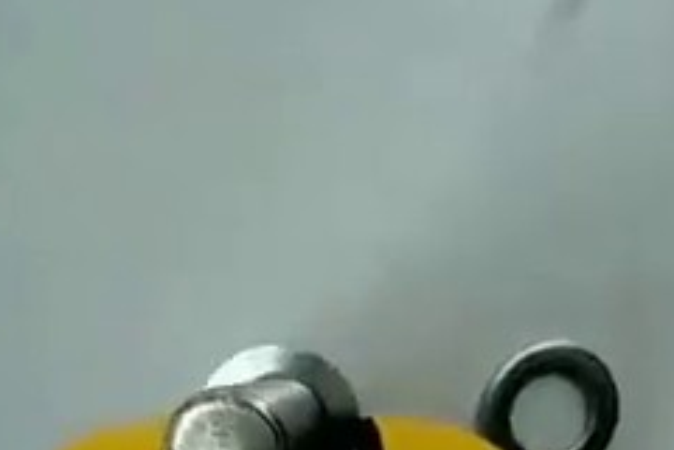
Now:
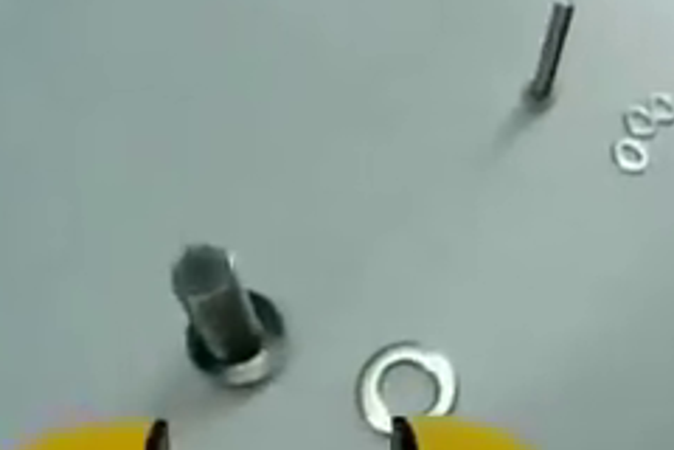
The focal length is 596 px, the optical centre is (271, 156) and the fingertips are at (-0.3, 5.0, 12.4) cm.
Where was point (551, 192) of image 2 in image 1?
[657, 44]
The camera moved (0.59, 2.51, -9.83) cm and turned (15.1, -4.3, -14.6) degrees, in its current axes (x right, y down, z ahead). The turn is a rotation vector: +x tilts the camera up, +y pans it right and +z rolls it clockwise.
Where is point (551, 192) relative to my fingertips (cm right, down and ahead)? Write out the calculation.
Same point in image 1: (657, 44)
Lens distortion: too large to triangulate
Depth by eye: about 24.3 cm
Right of the camera: about 12.4 cm
Down from the camera: about 1.6 cm
Offset = (right, down, depth) - fingertips = (12.4, 1.6, 24.3) - (-0.3, 5.0, 12.4) = (12.7, -3.4, 11.9) cm
Would the fingertips close on that exact spot? no
